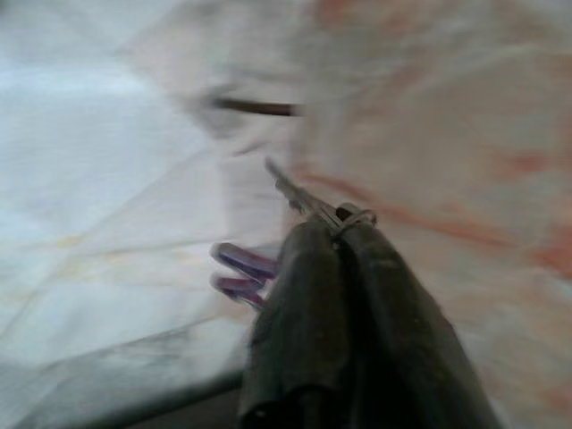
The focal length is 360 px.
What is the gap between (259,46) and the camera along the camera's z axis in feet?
2.58

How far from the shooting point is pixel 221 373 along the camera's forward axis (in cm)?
84.6

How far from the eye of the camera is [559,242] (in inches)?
10.51

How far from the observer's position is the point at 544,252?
277mm

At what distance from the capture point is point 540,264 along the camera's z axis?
11.06 inches

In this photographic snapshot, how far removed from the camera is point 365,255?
0.07 meters

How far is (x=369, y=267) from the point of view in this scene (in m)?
0.07

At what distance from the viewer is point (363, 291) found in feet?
0.20

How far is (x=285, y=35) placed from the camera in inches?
29.18
